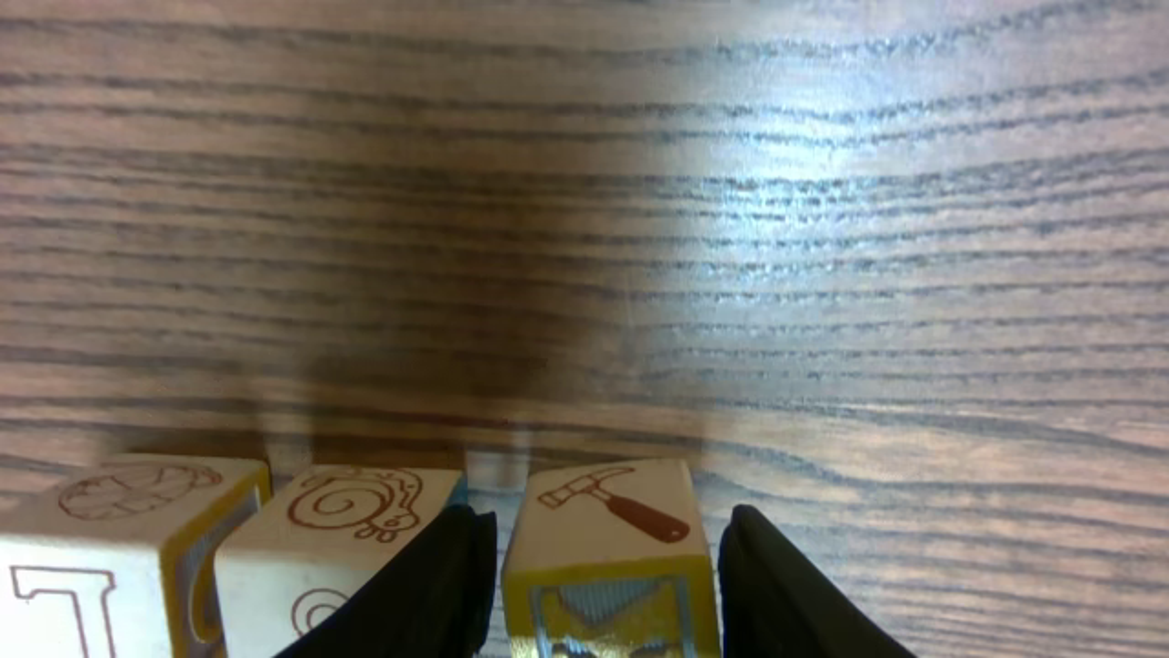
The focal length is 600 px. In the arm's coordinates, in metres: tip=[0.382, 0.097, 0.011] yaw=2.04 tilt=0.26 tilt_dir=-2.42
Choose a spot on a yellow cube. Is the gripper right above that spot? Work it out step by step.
Yellow cube: at (607, 565)
Spot straight below the gripper: (580, 540)
Error right in the image ~ 0.004 m
Error up in the image ~ 0.004 m
Image right, in the arm's axes = (cos(yaw), sin(yaw)) = (cos(2.04), sin(2.04)) = (-0.452, 0.892)
Image up, in the arm's axes = (-sin(yaw), cos(yaw)) = (-0.892, -0.452)
Move = error right * image right + error up * image up = 0.004 * (-0.452, 0.892) + 0.004 * (-0.892, -0.452) = (-0.005, 0.002) m
Target = tip + move = (0.382, 0.097) + (-0.005, 0.002) = (0.377, 0.099) m
Length of the move = sqrt((-0.005)**2 + 0.002**2) = 0.005 m
Lined up (within 0.02 m)? 0.005 < 0.02, so yes
